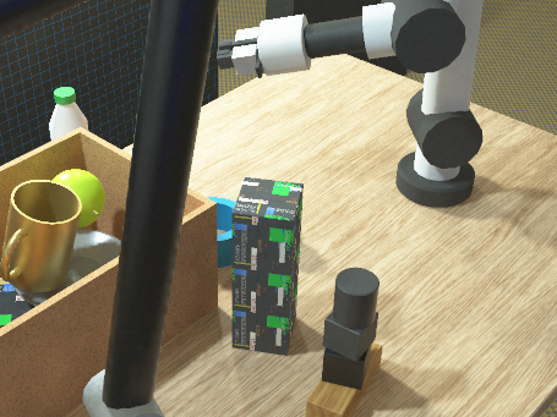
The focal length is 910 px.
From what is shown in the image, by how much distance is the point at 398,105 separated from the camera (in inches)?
65.11

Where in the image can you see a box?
(266, 264)

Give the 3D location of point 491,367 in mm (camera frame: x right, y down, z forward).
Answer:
(262, 196, 1141)

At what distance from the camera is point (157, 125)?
657 millimetres

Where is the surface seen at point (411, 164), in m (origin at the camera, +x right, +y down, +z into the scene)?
(0.206, -0.068, 1.438)

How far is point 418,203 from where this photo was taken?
141.2 centimetres

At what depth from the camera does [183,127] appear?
66.2 cm

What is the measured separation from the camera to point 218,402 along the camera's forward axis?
1077mm

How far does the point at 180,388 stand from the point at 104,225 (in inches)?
12.37

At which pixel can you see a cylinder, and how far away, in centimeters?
(355, 297), 97.3 centimeters

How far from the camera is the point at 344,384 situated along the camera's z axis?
1.052 m

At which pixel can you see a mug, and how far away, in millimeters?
(37, 240), 1035 millimeters

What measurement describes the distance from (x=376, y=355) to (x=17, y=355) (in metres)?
0.420

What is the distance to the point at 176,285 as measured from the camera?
1120 mm

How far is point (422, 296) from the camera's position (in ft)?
4.077
